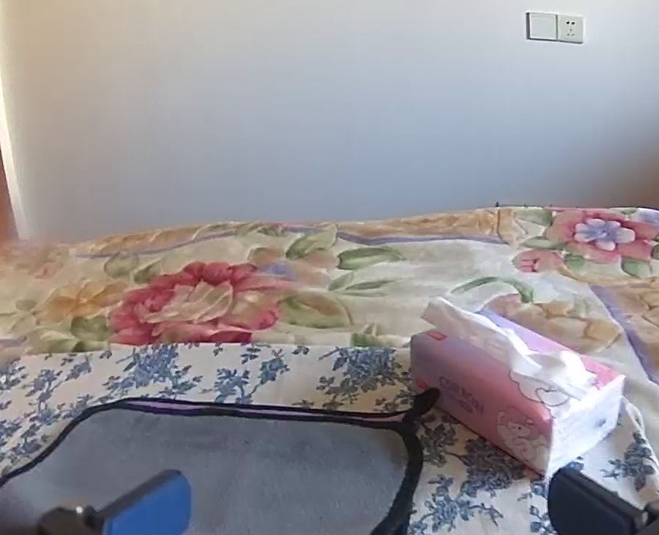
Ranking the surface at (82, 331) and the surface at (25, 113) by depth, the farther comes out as the surface at (25, 113).
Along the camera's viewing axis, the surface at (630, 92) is 4.7 feet out.
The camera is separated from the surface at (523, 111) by 5.0 feet.
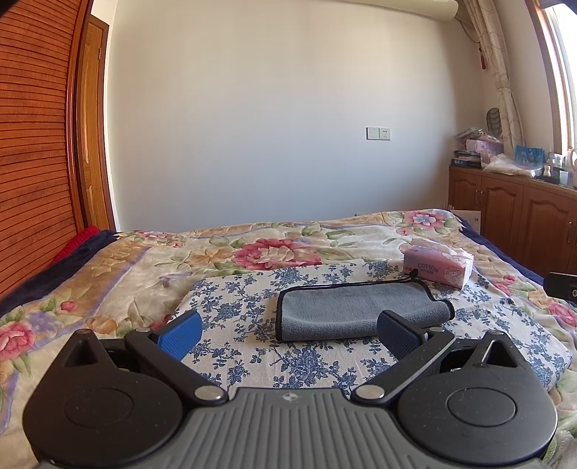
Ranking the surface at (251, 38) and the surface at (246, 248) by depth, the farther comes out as the surface at (251, 38).
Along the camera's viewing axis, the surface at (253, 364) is 1.1 feet out.
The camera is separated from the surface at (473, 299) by 1.5 feet.
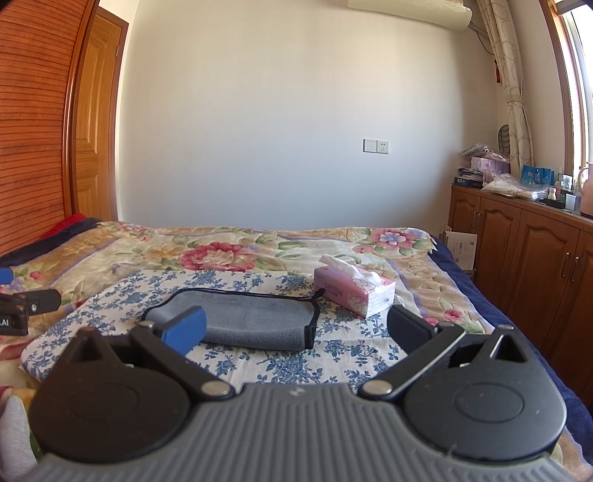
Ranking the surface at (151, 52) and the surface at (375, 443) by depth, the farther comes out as the surface at (151, 52).
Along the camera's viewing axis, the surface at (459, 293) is 2.0 feet out.
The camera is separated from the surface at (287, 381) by 1.1 feet.
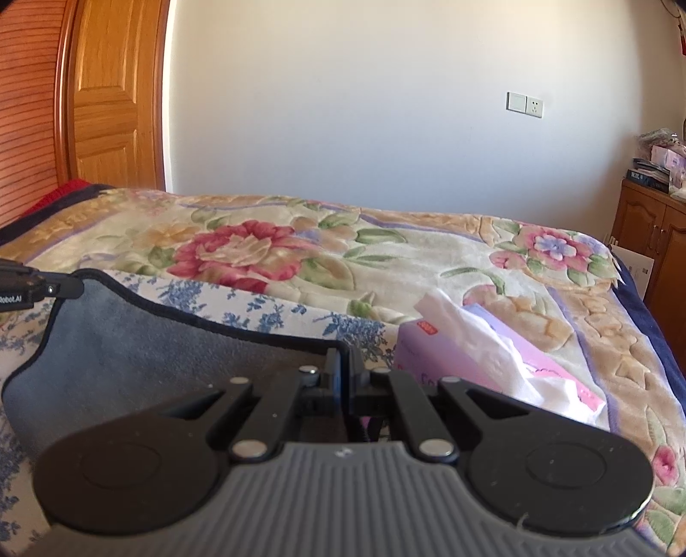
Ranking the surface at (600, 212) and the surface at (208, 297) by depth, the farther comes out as the surface at (600, 212).
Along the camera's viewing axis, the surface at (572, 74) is 3.0 feet out.
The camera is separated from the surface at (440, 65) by 3.6 feet.
